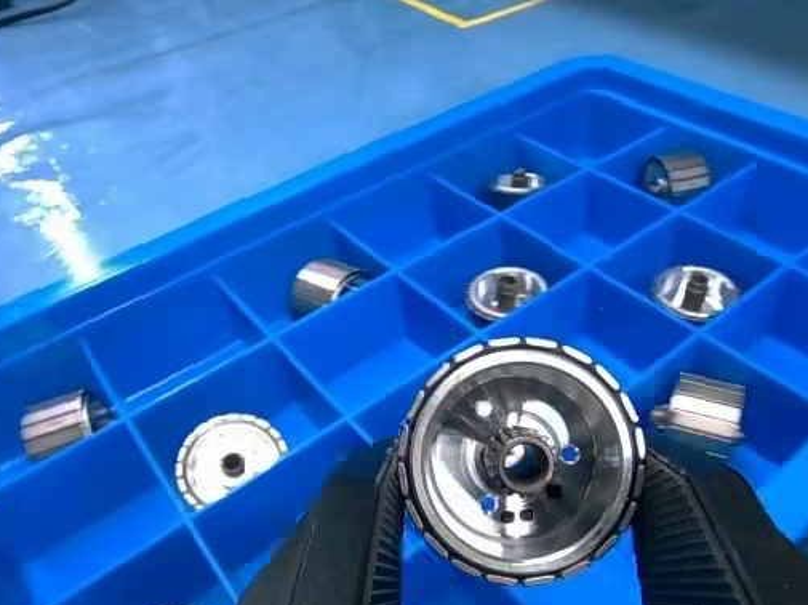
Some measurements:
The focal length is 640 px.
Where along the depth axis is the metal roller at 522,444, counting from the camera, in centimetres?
Approx. 9.1 cm.
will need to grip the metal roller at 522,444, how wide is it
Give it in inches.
Approx. 1.4 in.
